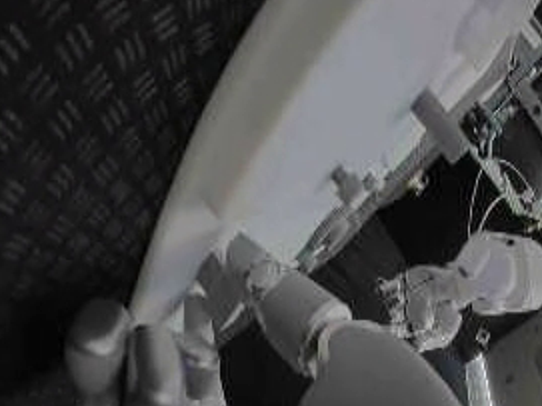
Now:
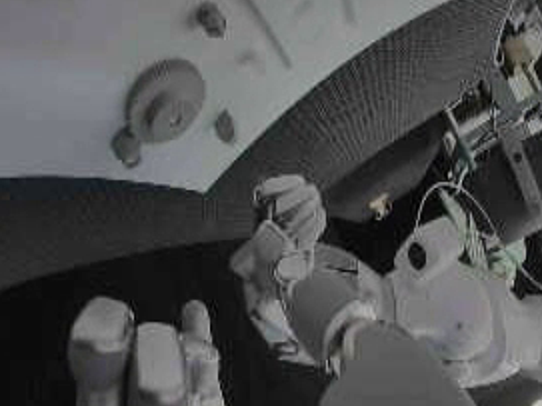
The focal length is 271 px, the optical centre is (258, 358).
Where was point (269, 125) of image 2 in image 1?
[365, 198]
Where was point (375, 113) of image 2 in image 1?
[424, 147]
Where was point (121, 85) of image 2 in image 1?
[314, 227]
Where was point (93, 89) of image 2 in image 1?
[303, 235]
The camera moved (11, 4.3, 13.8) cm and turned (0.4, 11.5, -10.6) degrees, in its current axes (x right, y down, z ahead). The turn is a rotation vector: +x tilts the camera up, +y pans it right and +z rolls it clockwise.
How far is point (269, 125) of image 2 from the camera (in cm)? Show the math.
In image 1: (365, 198)
Lens distortion: too large to triangulate
Depth by eye ≈ 26.4 cm
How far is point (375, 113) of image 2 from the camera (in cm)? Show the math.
In image 1: (424, 147)
Lens distortion: too large to triangulate
Depth by eye ≈ 35.1 cm
